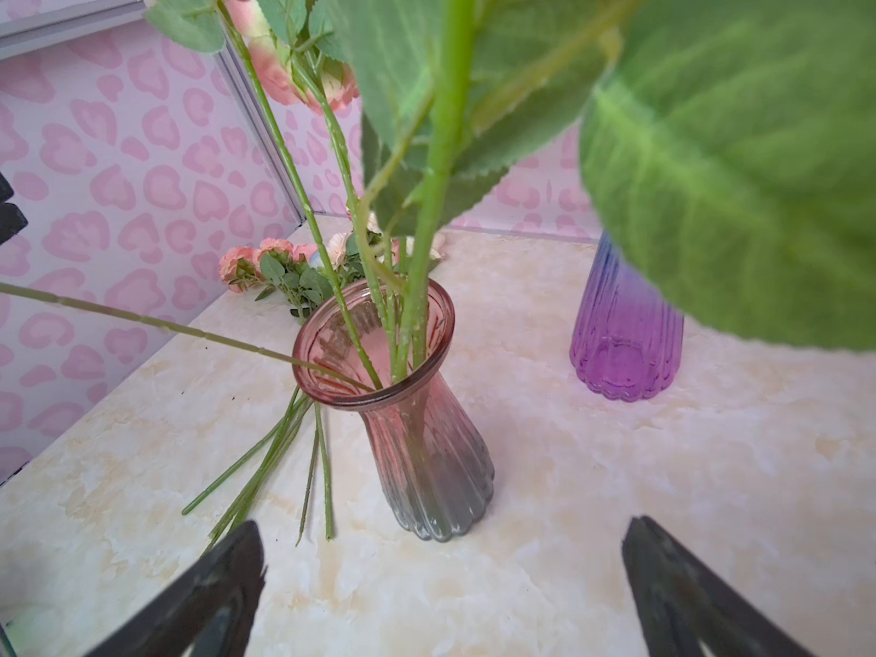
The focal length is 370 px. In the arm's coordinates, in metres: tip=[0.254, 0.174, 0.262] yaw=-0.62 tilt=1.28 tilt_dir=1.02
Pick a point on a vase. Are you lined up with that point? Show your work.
Vase: pixel (633, 375)
Going straight down, the gripper lands: below the picture
Error right in the picture: about 0.145 m
Error up in the picture: about 0.192 m
Picture right, in the arm's axes = (cos(yaw), sin(yaw)) = (cos(-0.62), sin(-0.62)) = (0.814, -0.581)
Picture up, in the arm's axes = (-sin(yaw), cos(yaw)) = (0.581, 0.814)
Move = error right * picture right + error up * picture up = 0.145 * (0.814, -0.581) + 0.192 * (0.581, 0.814) = (0.230, 0.072) m
Goal = tip + move = (0.254, 0.174) + (0.230, 0.072) = (0.484, 0.246) m
Distance to move = sqrt(0.230^2 + 0.072^2) = 0.241 m
Lined up (within 0.02 m)? 0.241 >= 0.02, so no
